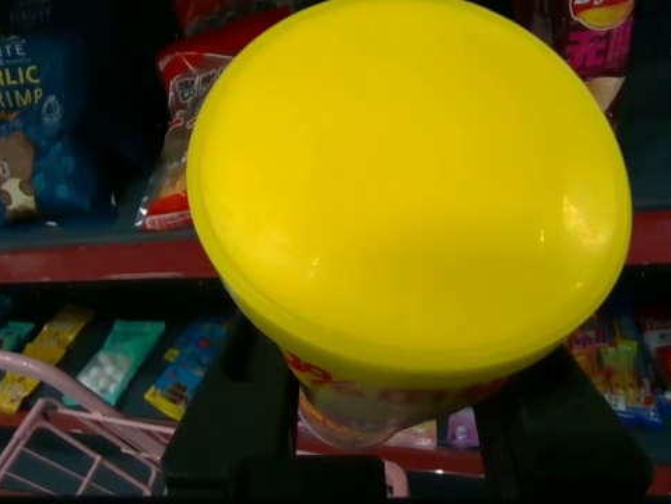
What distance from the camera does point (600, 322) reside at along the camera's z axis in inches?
26.80

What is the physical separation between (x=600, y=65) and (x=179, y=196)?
1.251ft

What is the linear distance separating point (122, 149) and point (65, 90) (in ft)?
0.377

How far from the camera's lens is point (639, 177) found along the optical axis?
0.349 meters

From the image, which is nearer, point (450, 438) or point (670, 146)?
point (670, 146)

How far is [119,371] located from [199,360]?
16.1cm

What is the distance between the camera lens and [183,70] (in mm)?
525

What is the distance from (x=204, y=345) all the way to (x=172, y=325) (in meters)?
0.103

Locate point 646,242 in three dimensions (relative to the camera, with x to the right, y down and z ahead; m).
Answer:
(0.227, -0.007, 0.322)

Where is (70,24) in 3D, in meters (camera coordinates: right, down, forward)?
(-0.328, -0.282, 0.566)

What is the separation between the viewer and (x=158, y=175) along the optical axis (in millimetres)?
493

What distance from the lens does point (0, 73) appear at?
53.6cm

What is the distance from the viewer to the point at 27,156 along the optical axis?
524 mm

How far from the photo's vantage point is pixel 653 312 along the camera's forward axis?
681mm

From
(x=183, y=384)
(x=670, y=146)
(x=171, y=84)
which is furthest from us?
(x=183, y=384)

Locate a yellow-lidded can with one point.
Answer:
[407, 210]

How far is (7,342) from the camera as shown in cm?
97.8

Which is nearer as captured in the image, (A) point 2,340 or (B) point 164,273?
(B) point 164,273
